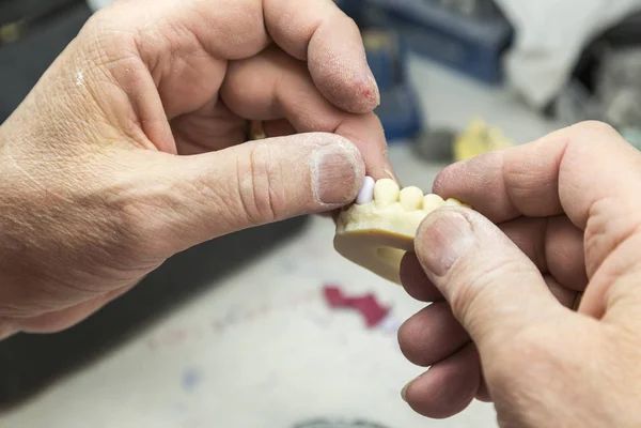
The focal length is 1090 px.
(1) Check if point (x=481, y=297) is closer to camera than the row of artificial teeth at (x=399, y=195).
[a] Yes [b] No
Solution: a
(2) which is nearer, point (x=558, y=341) or point (x=243, y=329)
[a] point (x=243, y=329) [b] point (x=558, y=341)
Solution: b
(3) Report the depth value at point (x=49, y=273).
[a] 122 mm [b] 530 mm [c] 325 mm [d] 199 mm
Solution: c
(4) Distance between point (x=481, y=297) and the row of artificial teeth at (x=399, y=195) please
[a] 64 mm [b] 36 mm
Solution: a
